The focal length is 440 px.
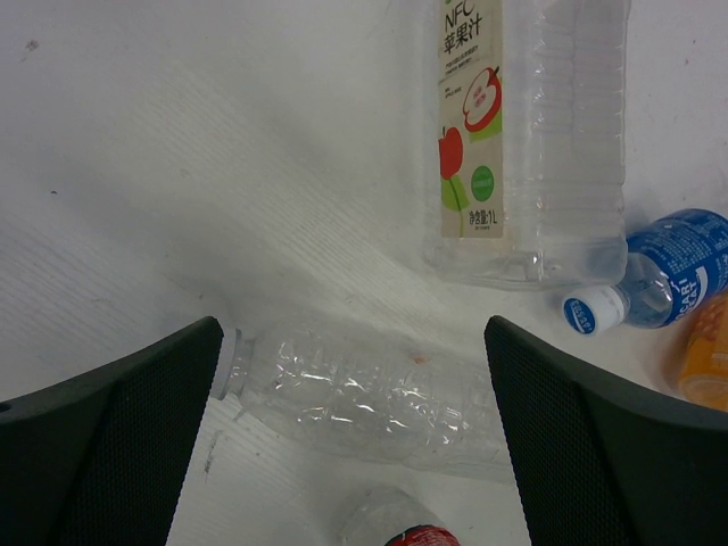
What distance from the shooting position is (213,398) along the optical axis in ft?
0.753

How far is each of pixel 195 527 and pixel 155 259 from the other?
14.3cm

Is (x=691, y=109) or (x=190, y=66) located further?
(x=691, y=109)

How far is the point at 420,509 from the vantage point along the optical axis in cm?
25.3

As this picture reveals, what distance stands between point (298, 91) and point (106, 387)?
0.617 feet

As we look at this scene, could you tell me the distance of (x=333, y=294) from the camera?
0.249 meters

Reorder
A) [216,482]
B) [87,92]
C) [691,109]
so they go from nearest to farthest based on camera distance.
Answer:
[87,92]
[216,482]
[691,109]

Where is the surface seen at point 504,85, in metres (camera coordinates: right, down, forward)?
(0.058, -0.083, 0.193)

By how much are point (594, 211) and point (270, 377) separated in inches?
7.29

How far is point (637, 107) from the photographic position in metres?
0.316

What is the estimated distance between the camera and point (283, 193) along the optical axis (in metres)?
0.233

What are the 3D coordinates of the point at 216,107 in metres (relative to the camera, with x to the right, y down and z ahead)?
(-0.076, -0.084, 0.218)

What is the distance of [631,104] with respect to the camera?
31.4 centimetres

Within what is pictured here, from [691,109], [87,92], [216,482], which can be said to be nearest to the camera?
[87,92]

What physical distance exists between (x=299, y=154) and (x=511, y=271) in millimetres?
124

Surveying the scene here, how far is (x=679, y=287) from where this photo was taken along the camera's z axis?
10.29 inches

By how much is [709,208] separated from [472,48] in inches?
10.79

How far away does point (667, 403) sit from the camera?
0.076 metres

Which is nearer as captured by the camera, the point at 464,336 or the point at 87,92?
the point at 87,92

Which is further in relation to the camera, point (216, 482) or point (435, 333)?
point (435, 333)

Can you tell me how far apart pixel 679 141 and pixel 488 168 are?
0.754ft

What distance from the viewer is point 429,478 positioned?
28.3 centimetres

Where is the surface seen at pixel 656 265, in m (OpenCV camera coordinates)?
(0.172, -0.007, 0.264)
